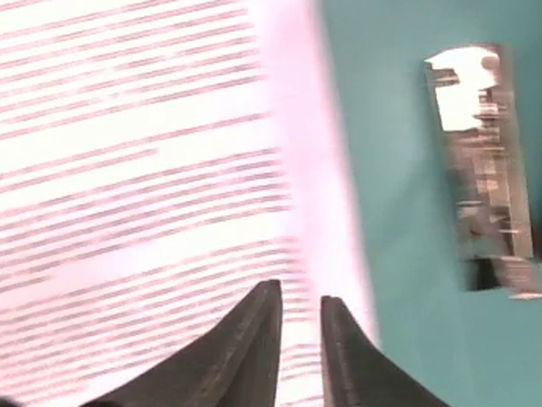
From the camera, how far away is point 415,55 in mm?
222

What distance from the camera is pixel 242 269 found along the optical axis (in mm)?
235

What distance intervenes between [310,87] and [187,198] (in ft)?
0.195

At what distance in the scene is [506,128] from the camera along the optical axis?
0.231m

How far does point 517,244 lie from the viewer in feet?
0.797

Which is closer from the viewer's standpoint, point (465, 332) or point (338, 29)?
point (338, 29)

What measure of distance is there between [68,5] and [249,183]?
83mm

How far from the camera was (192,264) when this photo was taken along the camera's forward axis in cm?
23.2

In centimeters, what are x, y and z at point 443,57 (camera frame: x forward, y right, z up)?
(22.3, 6.3, 5.3)

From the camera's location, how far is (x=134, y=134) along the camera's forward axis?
218 millimetres

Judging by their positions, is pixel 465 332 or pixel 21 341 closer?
pixel 21 341

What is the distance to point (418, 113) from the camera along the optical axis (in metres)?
0.227

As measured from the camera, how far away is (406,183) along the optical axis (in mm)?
233

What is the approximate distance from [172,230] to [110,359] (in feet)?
0.187

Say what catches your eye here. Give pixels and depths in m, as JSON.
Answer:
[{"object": "white printed paper sheet", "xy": [44, 113], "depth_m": 0.214}]

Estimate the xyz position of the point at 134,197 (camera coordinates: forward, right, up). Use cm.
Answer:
(22.4, -4.8, 0.2)

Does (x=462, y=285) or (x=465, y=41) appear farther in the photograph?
(x=462, y=285)

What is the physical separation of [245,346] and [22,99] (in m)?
0.140
